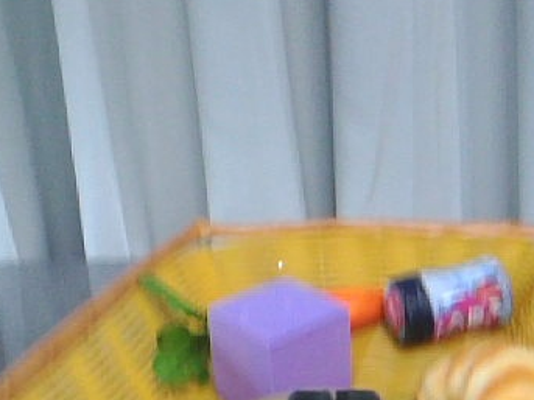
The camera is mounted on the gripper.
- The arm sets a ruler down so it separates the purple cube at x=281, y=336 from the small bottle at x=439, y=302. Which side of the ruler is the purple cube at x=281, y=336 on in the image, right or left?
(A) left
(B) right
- A
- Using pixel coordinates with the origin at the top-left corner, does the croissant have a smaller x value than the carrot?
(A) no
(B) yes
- A
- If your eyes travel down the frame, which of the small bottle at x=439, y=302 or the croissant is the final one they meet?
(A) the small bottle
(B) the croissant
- B
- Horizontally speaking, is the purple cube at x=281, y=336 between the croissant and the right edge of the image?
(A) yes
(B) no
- B
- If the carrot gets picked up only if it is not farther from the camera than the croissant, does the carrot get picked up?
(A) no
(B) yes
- A
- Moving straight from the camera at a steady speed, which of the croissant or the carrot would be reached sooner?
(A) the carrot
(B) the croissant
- B
